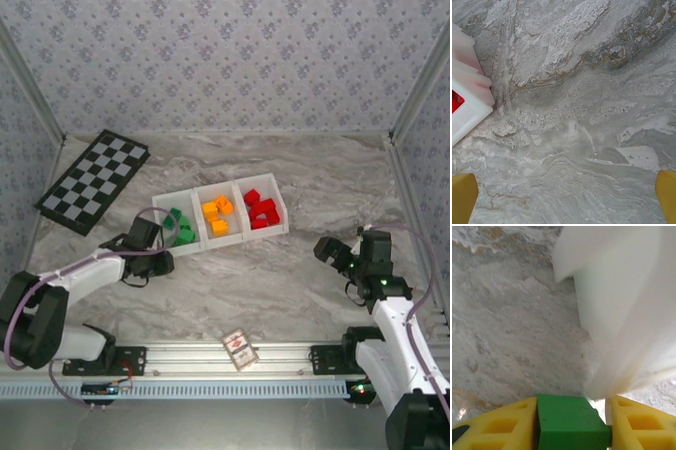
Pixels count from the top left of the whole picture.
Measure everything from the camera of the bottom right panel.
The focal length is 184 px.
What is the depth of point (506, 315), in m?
0.09
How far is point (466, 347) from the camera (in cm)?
8.6
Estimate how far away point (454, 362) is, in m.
0.09
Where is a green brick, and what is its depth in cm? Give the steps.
Position in the image: (570, 424)
Opposite edges: (539, 422), (603, 422)
Size in pixels = 603 - 539 = 64 px
Physical size ≈ 2.8 cm
Distance = focal length * physical size / size in pixels = 184 * 2.8 / 64 = 8.0 cm
